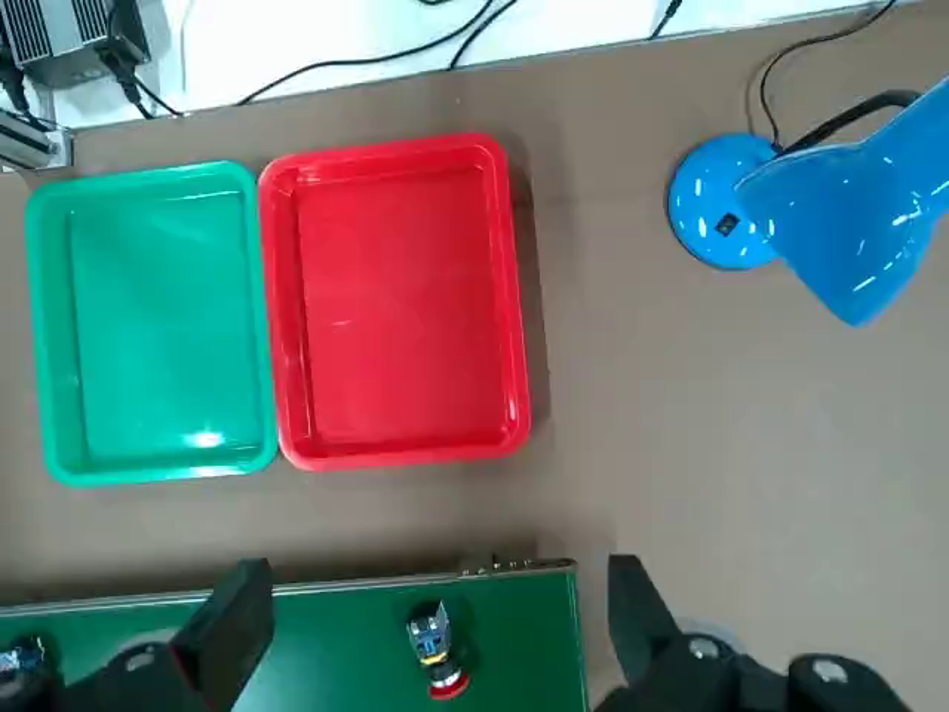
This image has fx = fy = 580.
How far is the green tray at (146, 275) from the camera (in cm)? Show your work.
True span ≈ 32.9 cm
Opposite edges: (137, 173), (162, 479)
Apparent span = sqrt((162 - 137)^2 + (479 - 173)^2) = 307 px
Depth = focal length * true span / apparent span = 580 * 32.9 / 307 = 62.2 cm
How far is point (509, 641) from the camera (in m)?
0.547
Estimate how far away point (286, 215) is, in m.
0.622
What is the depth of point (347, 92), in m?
0.628
